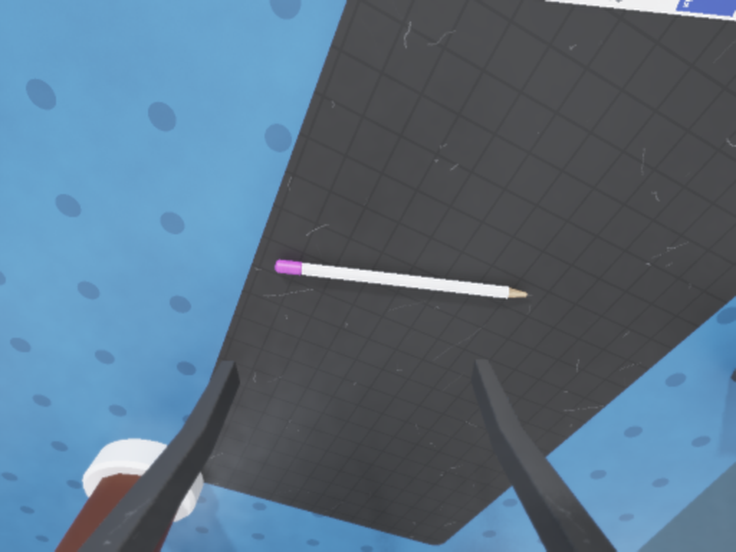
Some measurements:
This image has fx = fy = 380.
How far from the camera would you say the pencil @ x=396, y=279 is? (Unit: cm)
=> 21.5 cm or so.
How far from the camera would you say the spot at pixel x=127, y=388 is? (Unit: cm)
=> 27.8 cm or so.
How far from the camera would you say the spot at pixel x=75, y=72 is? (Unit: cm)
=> 17.3 cm or so.
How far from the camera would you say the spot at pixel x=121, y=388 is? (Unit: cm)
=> 27.8 cm or so.
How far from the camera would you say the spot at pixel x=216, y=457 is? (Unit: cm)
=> 31.5 cm or so.
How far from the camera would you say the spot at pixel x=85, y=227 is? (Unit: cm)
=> 21.3 cm or so.
